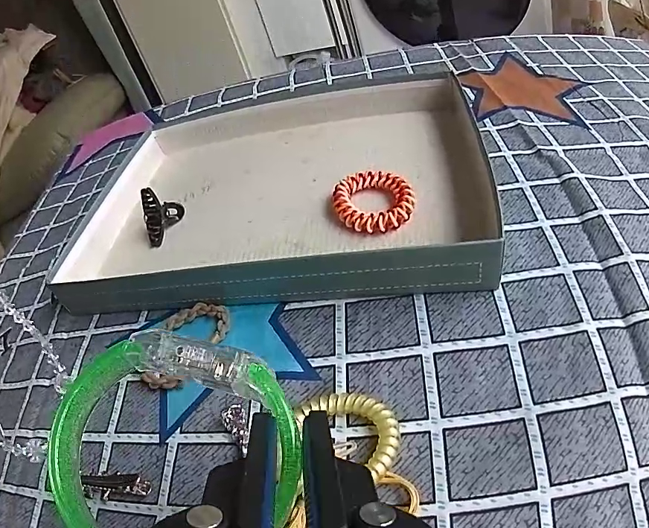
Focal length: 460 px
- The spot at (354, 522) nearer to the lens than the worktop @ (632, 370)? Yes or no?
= Yes
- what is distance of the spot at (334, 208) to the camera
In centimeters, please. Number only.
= 29.0
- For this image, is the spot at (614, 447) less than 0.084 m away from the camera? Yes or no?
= No
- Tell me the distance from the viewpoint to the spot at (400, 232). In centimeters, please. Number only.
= 27.7
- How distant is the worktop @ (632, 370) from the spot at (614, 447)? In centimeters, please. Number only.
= 4.3
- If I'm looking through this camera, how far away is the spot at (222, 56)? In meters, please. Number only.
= 1.051
